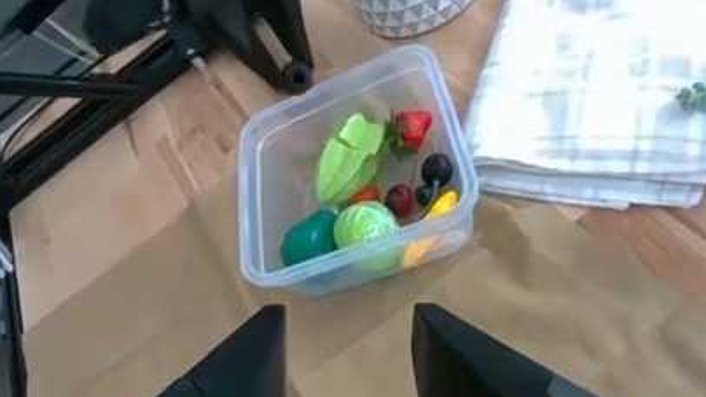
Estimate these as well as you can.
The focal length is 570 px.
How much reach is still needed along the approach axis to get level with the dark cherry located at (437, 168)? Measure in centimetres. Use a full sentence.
Looking down the gripper's axis, the fingertips are behind the dark cherry located at (437, 168) by 31.7 centimetres.
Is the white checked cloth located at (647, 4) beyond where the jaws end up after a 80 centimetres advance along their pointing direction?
Nope
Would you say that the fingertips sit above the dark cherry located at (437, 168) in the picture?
Nope.
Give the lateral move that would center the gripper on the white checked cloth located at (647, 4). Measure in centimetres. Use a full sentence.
The side offset from the fingertips to the white checked cloth located at (647, 4) works out to 24.6 centimetres to the right.
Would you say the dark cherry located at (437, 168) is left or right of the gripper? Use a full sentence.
Aligning the TCP with the dark cherry located at (437, 168) requires a shift to the right.
